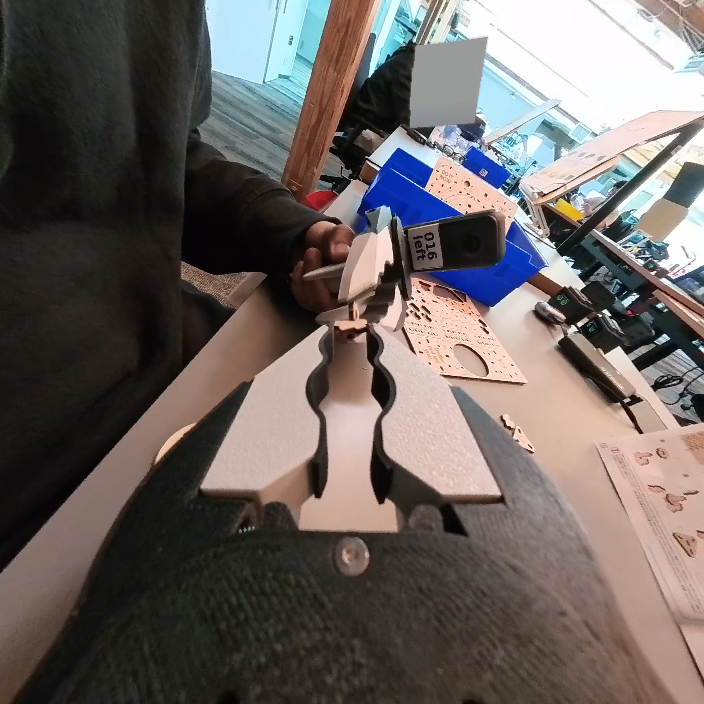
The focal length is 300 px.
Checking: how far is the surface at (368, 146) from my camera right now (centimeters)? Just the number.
186.0
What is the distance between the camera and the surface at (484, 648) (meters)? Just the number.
0.041
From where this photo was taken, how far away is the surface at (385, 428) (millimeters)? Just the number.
78
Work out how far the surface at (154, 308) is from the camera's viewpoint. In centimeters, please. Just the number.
21.2
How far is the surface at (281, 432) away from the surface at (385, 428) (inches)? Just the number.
1.1
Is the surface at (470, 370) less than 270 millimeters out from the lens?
no
